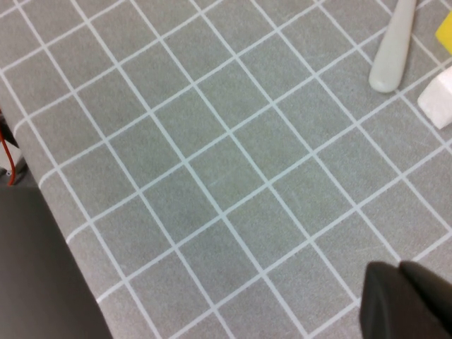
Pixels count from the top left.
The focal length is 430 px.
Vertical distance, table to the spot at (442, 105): 0.021 m
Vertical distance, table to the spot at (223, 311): 0.000 m
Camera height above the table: 0.292 m
